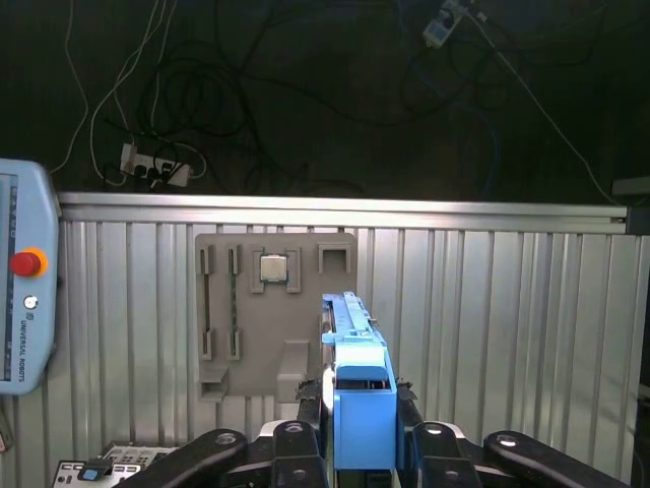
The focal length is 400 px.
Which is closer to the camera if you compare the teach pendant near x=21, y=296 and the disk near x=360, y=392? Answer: the disk
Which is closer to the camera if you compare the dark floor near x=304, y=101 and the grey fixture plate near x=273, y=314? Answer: the grey fixture plate
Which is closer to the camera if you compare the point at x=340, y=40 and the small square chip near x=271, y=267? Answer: the small square chip near x=271, y=267
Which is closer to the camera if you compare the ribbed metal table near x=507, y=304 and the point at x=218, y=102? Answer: the ribbed metal table near x=507, y=304
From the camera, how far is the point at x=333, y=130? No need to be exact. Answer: approximately 133 cm
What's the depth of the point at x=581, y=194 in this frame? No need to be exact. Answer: approximately 136 cm
